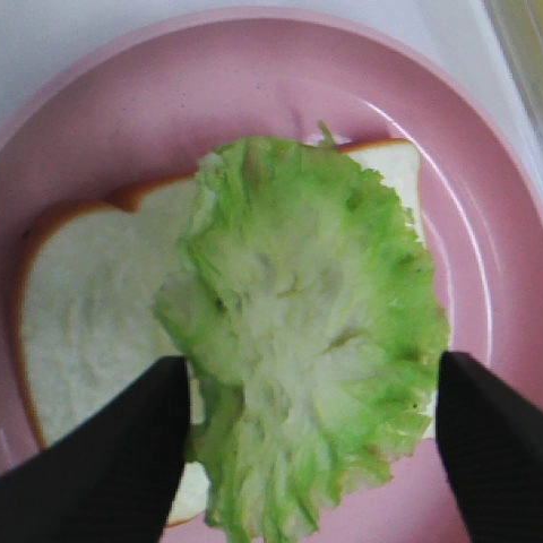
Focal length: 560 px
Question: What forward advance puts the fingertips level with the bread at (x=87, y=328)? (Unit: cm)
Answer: 2.5cm

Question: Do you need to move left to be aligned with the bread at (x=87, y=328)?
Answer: yes

